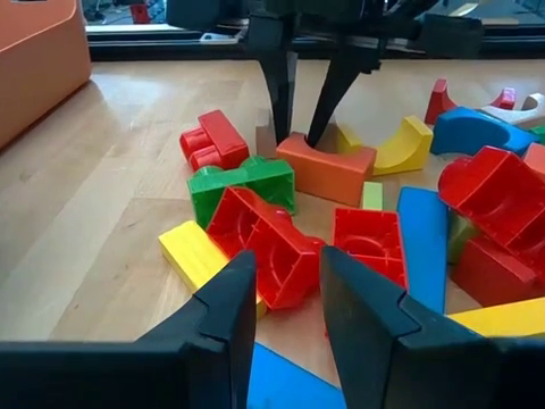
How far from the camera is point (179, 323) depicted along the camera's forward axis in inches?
2.50

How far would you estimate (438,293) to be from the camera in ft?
0.549

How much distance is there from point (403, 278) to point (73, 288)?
17.0cm

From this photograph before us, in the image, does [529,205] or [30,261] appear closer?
[529,205]

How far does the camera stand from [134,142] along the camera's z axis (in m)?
0.316

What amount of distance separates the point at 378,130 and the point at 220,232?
7.38 inches

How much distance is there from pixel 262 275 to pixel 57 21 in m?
0.411

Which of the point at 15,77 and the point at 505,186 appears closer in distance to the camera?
the point at 505,186

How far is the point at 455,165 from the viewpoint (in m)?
0.186

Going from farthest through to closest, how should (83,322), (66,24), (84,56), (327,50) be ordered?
(327,50) → (84,56) → (66,24) → (83,322)

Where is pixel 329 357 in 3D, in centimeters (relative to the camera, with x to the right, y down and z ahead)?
(2.5, 6.8, 16.5)

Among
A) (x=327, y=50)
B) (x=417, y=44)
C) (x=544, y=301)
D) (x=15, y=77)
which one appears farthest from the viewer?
(x=327, y=50)

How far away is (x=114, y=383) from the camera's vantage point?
0.036 meters

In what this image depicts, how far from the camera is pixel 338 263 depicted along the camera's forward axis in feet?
0.306

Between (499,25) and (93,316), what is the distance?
1.796 ft

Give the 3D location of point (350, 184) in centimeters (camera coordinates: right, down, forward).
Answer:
(4.9, -1.2, 23.7)

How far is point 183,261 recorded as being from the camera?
190 mm

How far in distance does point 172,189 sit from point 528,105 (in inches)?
11.04

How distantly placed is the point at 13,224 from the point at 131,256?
0.096 m

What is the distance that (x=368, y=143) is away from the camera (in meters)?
0.306

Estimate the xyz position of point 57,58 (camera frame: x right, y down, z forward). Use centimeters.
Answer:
(-21.7, -14.7, 35.6)

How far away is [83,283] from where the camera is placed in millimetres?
198

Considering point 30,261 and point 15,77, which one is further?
point 15,77
